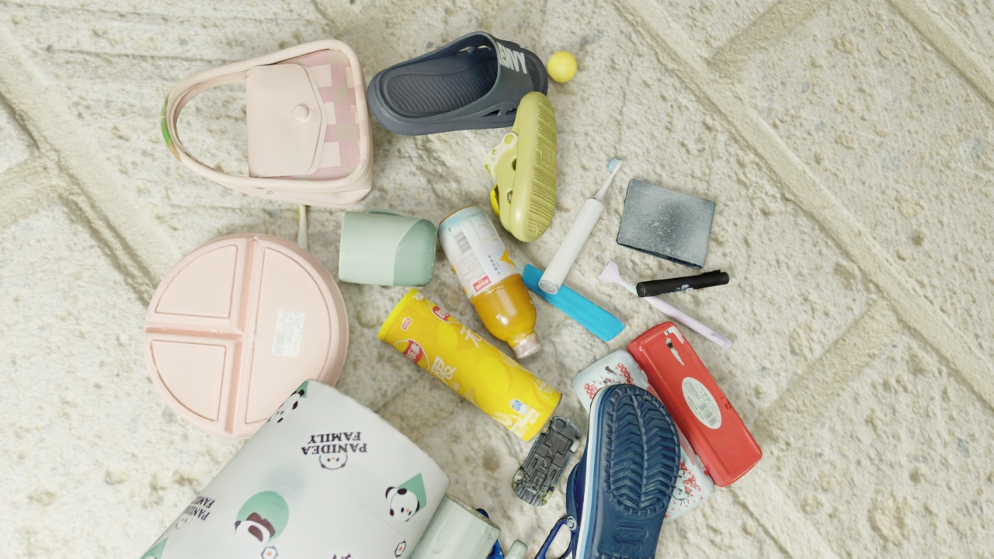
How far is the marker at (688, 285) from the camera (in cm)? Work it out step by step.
Opposite edges: (636, 290), (729, 276)
Physical span across the view ≈ 11.8 cm
Span in the image = √((729 - 636)² + (290 - 276)²) = 94 px
Focal length ≈ 710 px
Distance = focal length × physical span / span in the image = 710 × 11.8 / 94 = 89.1 cm
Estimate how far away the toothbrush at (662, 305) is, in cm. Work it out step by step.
Opposite edges: (604, 266), (727, 348)
Physical span across the view ≈ 18.6 cm
Span in the image = √((727 - 604)² + (348 - 266)²) = 148 px
Distance = focal length × physical span / span in the image = 710 × 18.6 / 148 = 89.2 cm
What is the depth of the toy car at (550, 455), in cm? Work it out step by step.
Opposite edges: (569, 420), (524, 500)
Physical span across the view ≈ 10.6 cm
Span in the image = √((569 - 524)² + (500 - 420)²) = 92 px
Distance = focal length × physical span / span in the image = 710 × 10.6 / 92 = 81.8 cm
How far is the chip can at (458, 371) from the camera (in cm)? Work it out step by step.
Opposite edges: (391, 311), (546, 422)
Physical span across the view ≈ 21.9 cm
Span in the image = √((546 - 391)² + (422 - 311)²) = 191 px
Distance = focal length × physical span / span in the image = 710 × 21.9 / 191 = 81.4 cm
